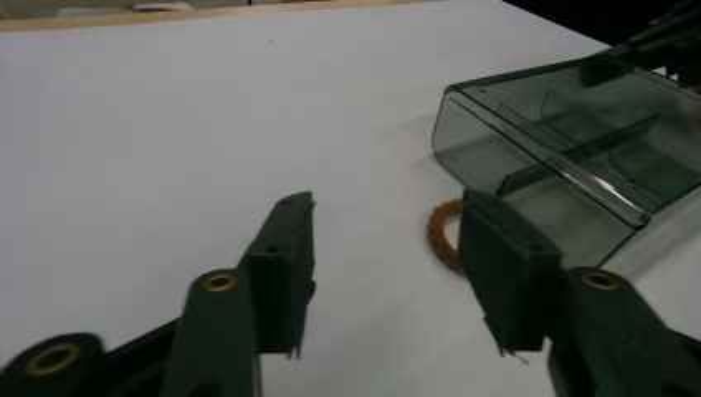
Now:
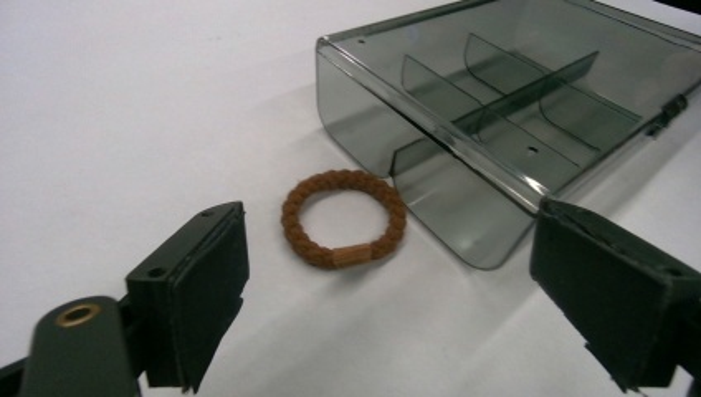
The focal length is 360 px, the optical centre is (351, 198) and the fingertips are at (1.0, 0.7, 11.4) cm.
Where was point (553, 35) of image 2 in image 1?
[617, 97]
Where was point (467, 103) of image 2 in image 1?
[557, 144]
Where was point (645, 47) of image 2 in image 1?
[699, 114]
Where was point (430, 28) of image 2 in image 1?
[524, 84]
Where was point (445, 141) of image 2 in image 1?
[557, 167]
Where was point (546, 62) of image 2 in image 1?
[612, 120]
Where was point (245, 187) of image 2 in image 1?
[373, 199]
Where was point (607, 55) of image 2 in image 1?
[665, 119]
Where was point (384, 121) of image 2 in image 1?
[489, 152]
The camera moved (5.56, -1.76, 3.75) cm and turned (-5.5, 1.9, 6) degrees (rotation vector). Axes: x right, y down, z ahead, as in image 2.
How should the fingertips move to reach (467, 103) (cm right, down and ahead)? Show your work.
In image 1: (557, 144)
Lens distortion: small
With the camera's turn undone = (557, 144) rotated by (5.5, -1.9, -6) degrees = (537, 89)
Disparity in x = 537 - 467 = 70 px
Pixels from centre = 537 - 351 = 186 px
Depth = (focal length * move right - pixels from centre * move ahead) / disparity = (360 * 5.56 - 186 * 3.75) / 70 = (2001.6 - 697.5) / 70 = 1304.1 / 70 = 18.6 cm
Right of the camera = (x - centre x) * depth / focal length = (467 - 351) * 18.6 / 360 = 6.0 cm
Down from the camera = (y - centre y) * depth / focal length = (103 - 198) * 18.6 / 360 = -4.9 cm
Offset = (right, down, depth) - fingertips = (6.0, -4.9, 18.6) - (1.0, 0.7, 11.4) = (5.0, -5.6, 7.2) cm
Between the fingers? no
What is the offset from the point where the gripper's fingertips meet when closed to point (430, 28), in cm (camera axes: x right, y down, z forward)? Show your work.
In image 1: (524, 84)
Lens distortion: small
With the camera's turn undone = (524, 84) rotated by (5.5, -1.9, -6) degrees = (501, 29)
Disparity in x = 501 - 430 = 71 px
Pixels from centre = 501 - 351 = 150 px
Depth = (focal length * move right - pixels from centre * move ahead) / disparity = (360 * 5.56 - 150 * 3.75) / 71 = (2001.6 - 562.5) / 71 = 1439.1 / 71 = 20.3 cm
Right of the camera = (x - centre x) * depth / focal length = (430 - 351) * 20.3 / 360 = 4.5 cm
Down from the camera = (y - centre y) * depth / focal length = (28 - 198) * 20.3 / 360 = -9.6 cm
Offset = (right, down, depth) - fingertips = (4.5, -9.6, 20.3) - (1.0, 0.7, 11.4) = (3.5, -10.3, 8.9) cm
Between the fingers? no
